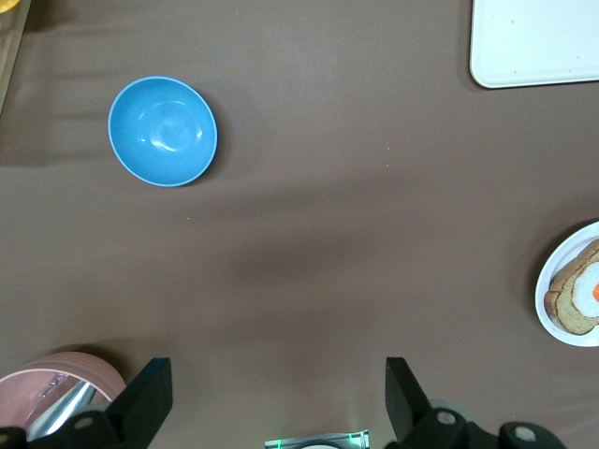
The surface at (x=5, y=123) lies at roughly 50 cm from the camera.
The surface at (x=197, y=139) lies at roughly 50 cm from the camera.
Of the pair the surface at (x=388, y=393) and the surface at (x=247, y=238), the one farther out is the surface at (x=247, y=238).
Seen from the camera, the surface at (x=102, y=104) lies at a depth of 49 cm.
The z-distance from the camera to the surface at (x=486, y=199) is 55 cm.
